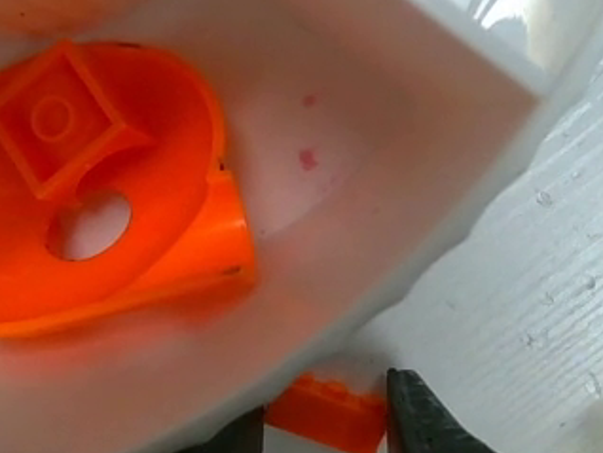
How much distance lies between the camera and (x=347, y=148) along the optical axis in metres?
0.14

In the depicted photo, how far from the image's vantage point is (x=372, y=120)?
0.14 metres

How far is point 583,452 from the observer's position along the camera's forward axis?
14.8 centimetres

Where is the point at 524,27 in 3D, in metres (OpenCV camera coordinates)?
(0.041, -0.036, 0.137)

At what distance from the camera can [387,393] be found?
0.14m

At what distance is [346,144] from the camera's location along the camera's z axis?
5.63 inches

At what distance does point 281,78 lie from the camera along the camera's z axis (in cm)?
14.0

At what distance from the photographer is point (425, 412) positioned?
111mm

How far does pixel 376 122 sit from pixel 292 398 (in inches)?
2.19

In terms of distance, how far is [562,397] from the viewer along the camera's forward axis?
14.7 cm

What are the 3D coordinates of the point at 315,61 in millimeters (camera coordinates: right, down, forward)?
(3, -30, 140)

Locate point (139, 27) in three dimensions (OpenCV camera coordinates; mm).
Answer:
(-28, -35, 136)

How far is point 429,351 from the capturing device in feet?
0.48
